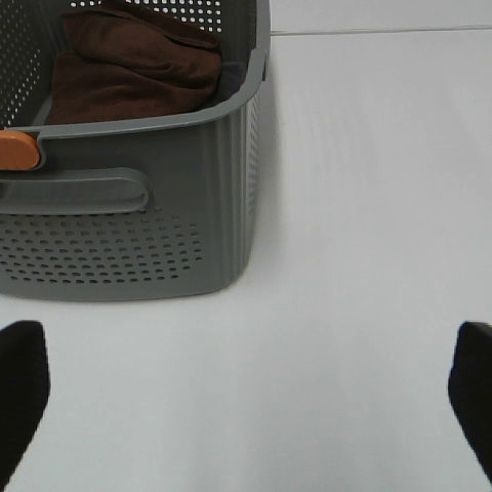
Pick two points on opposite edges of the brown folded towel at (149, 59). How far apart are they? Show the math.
Physical size ≈ 16.9 cm
Opposite edges: (54, 65), (220, 56)
Apparent size = √((220 - 54)² + (65 - 56)²) = 166 px
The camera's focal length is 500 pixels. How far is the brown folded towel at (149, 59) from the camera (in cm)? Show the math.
Distance from the camera = focal length · physical size / apparent size = 500 · 16.9 / 166 = 50.9 cm
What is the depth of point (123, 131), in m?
0.245
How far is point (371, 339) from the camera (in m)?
0.358
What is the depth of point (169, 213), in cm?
29.9
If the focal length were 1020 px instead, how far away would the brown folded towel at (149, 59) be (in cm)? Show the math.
Distance from the camera = focal length · physical size / apparent size = 1020 · 16.9 / 166 = 103.8 cm
